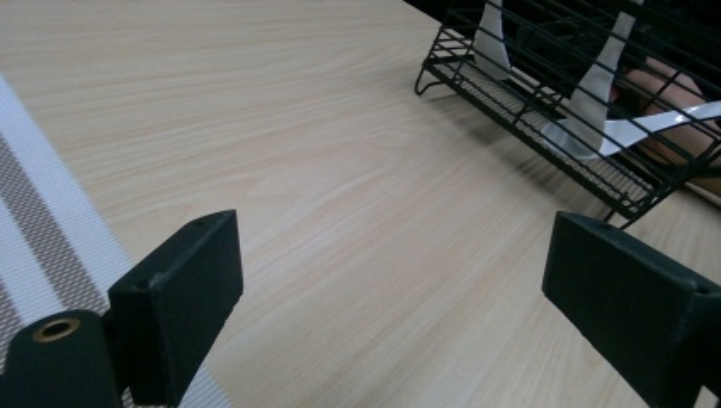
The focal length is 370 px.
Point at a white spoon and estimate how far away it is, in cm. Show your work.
Pixel: (488, 46)
Endpoints: (474, 43), (503, 39)
Size in pixels = √((503 - 474)² + (43 - 39)²) = 29 px
Actual size ≈ 2.5 cm
Depth = focal length · actual size / size in pixels = 370 · 2.5 / 29 = 31.9 cm
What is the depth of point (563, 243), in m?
0.090
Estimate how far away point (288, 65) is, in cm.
31.1
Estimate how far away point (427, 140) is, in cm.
29.1
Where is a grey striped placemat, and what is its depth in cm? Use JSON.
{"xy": [63, 259], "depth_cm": 14.6}
